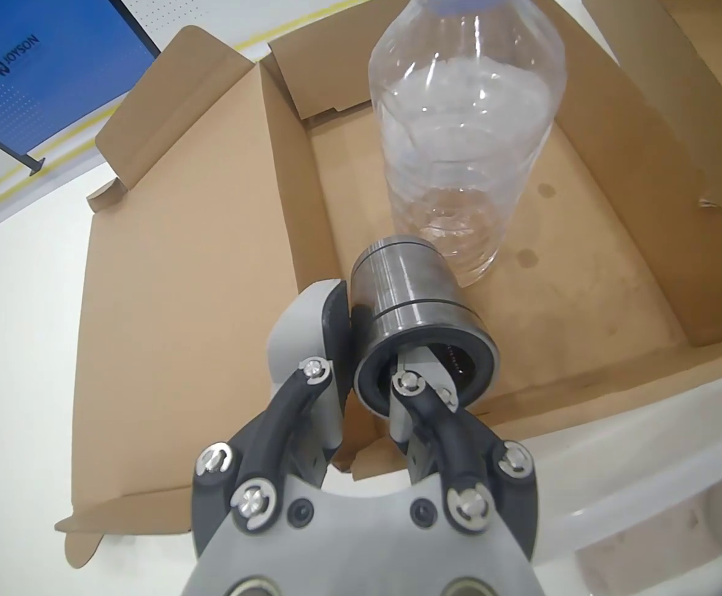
[request] Could you check which is nearer to the camera, the metal bearing at pixel (418, 301) or the spot at pixel (235, 58)?
1. the metal bearing at pixel (418, 301) 2. the spot at pixel (235, 58)
[reply] 1
[request] In this image, which is closer: the spot at pixel (110, 60) or the spot at pixel (317, 170)?
1. the spot at pixel (317, 170) 2. the spot at pixel (110, 60)
[reply] 1
[request] Does the spot at pixel (98, 89) appear deeper in the image than the spot at pixel (178, 138)?
1. No 2. Yes
[reply] 2
[request] The spot at pixel (531, 330) to the metal bearing at pixel (418, 301), how far?
1. 122 millimeters 2. 186 millimeters 3. 79 millimeters 4. 286 millimeters
[reply] 1
